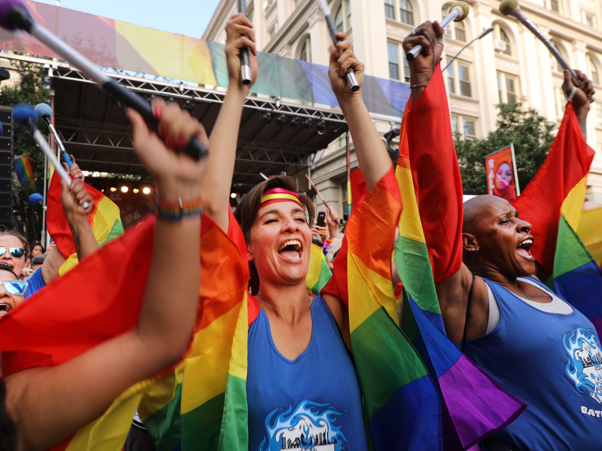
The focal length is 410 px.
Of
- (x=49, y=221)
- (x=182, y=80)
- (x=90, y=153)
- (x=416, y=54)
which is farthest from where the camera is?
(x=90, y=153)

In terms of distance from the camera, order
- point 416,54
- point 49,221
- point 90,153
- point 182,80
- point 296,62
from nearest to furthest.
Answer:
1. point 416,54
2. point 49,221
3. point 182,80
4. point 296,62
5. point 90,153

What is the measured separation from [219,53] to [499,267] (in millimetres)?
8951

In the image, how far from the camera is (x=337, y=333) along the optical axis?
1.62 m

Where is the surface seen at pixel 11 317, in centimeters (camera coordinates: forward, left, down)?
(97, 68, 22)

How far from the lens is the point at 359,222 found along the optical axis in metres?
1.58

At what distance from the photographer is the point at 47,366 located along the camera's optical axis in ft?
3.20

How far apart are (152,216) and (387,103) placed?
36.7ft

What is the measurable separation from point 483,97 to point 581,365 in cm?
1954

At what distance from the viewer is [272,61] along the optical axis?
1018cm

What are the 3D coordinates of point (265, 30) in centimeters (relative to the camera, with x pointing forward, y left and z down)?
(2303, 201, -1097)

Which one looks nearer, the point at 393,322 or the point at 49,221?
the point at 393,322

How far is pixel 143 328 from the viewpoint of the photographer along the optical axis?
2.94 ft

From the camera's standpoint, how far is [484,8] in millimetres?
18828

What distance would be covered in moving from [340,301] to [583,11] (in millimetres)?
29991

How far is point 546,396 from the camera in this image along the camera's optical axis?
1.66 metres

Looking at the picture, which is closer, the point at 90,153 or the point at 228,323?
the point at 228,323

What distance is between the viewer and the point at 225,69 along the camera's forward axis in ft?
31.6

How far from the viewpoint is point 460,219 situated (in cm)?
163

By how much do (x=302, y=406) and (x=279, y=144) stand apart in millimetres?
13774

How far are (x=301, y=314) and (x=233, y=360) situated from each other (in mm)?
438

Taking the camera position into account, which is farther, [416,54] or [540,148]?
[540,148]

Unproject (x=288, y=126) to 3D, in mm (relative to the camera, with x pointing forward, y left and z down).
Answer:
(13461, 428, -3258)
